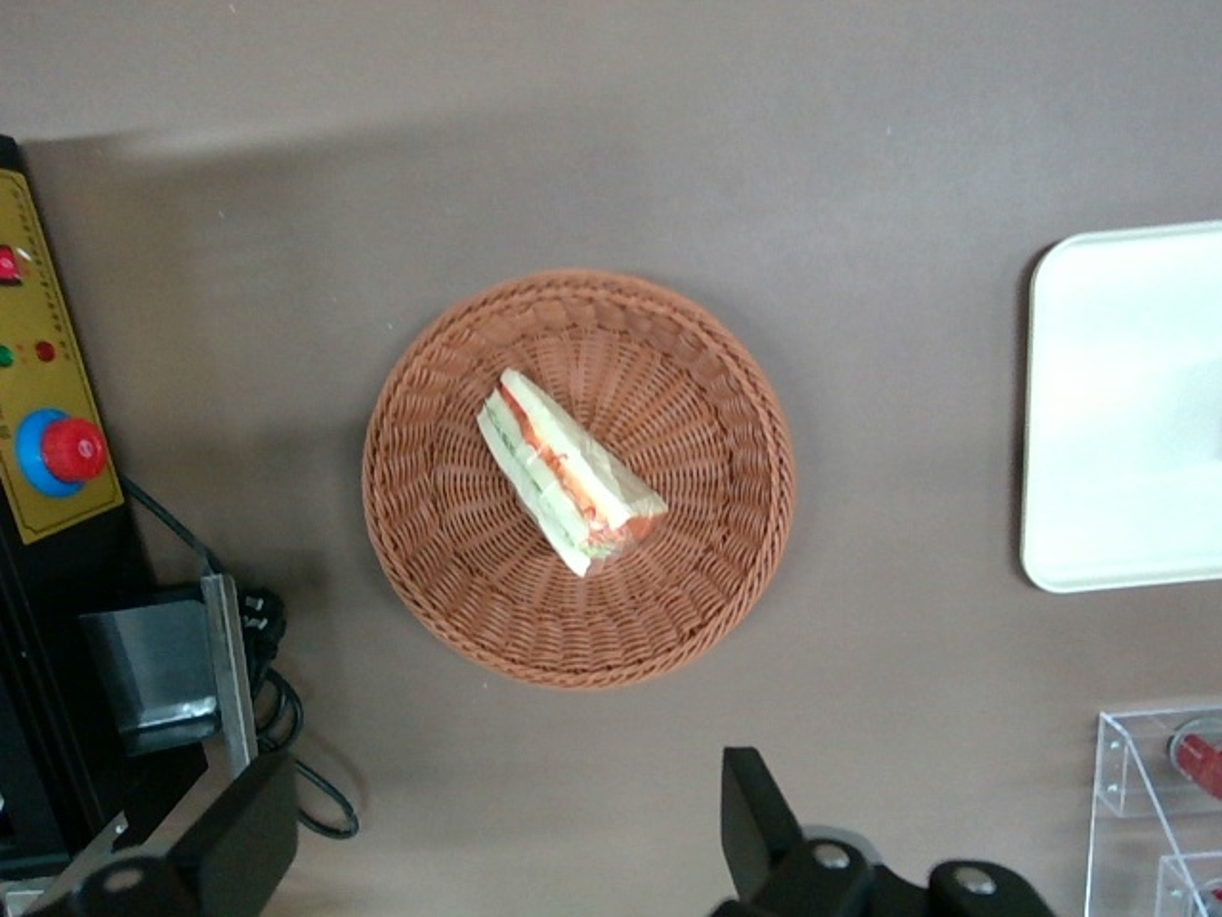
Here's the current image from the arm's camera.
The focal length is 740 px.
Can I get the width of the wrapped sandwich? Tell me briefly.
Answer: Around 5.9 centimetres across.
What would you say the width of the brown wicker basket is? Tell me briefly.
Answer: Around 29.2 centimetres, I'd say.
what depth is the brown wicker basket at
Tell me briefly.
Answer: About 52.5 centimetres.
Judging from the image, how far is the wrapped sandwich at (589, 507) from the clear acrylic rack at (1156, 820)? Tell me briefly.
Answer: Straight line: 57.9 centimetres.
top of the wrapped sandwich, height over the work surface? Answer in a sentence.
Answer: Its top is 12.3 centimetres up.
